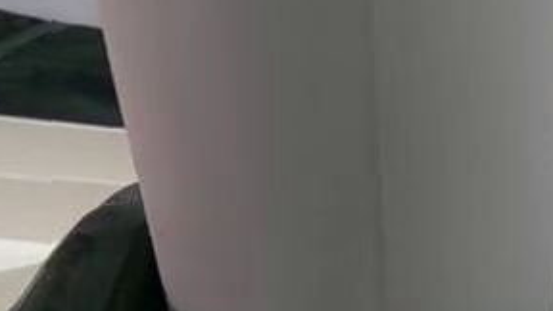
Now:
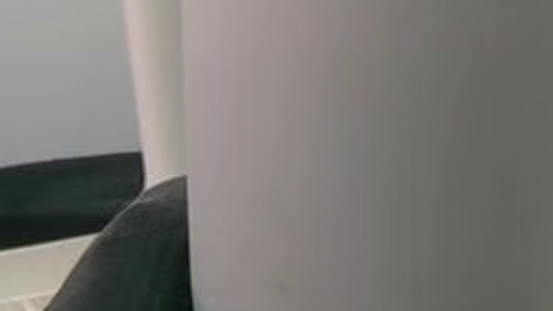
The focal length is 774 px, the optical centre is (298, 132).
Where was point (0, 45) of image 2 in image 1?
out of view
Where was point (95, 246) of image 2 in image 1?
on the gripper
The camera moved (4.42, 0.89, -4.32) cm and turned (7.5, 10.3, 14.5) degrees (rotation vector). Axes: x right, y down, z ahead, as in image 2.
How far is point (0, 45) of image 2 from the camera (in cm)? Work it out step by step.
Match in image 1: out of view, so can't triangulate
Depth ≈ 59.1 cm
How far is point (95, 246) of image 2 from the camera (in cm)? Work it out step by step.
Match in image 1: it moves with the camera, so can't triangulate
Depth ≈ 6.9 cm
